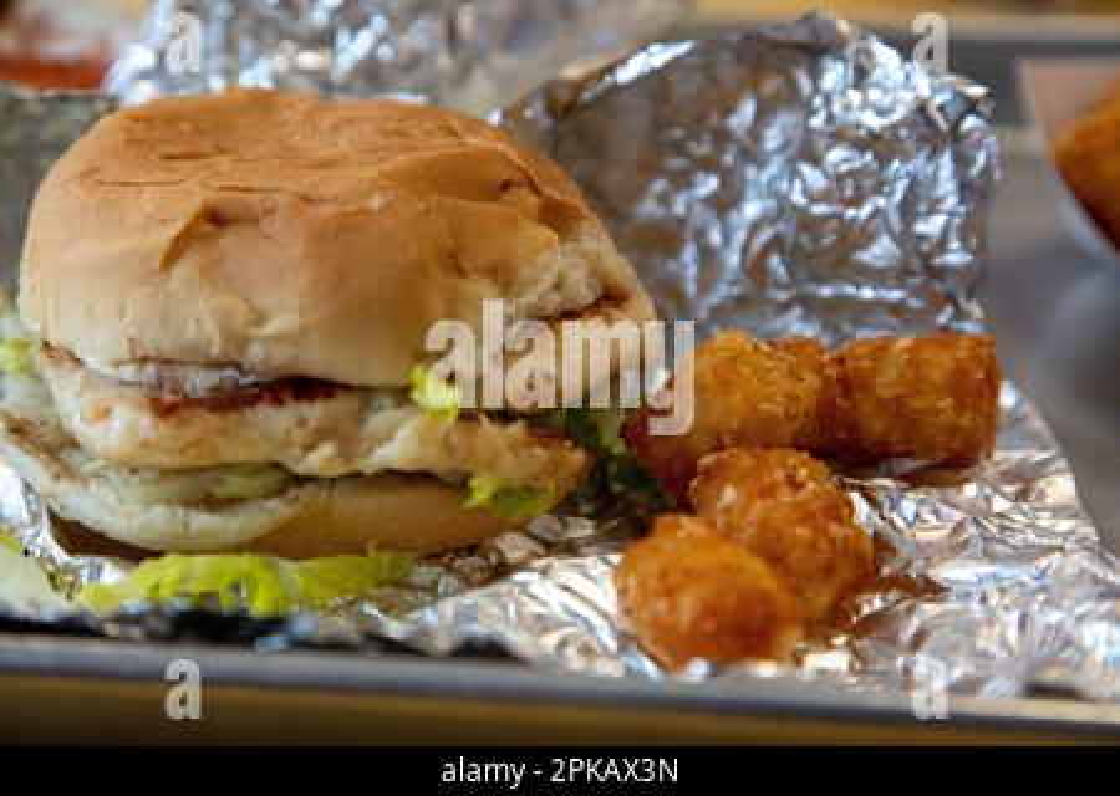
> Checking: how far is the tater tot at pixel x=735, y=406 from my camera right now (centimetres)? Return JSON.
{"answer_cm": 41.9}
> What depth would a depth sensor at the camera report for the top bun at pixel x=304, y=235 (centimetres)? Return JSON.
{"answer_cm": 37.5}
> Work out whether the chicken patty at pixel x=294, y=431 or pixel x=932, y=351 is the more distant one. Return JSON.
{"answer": "pixel x=932, y=351"}
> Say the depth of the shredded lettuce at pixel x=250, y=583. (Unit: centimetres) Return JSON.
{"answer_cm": 37.8}
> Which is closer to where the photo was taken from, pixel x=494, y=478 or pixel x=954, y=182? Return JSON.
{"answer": "pixel x=494, y=478"}
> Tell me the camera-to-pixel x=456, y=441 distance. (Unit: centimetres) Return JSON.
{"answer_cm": 37.7}
